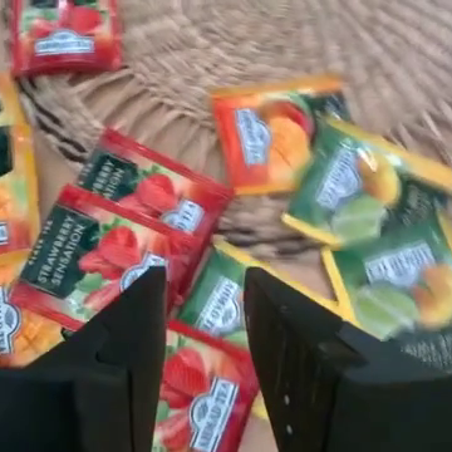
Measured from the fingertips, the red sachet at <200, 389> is 10.1 cm away.
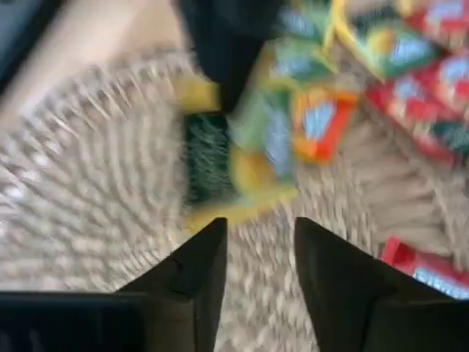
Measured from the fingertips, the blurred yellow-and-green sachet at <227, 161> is 11.3 cm away.
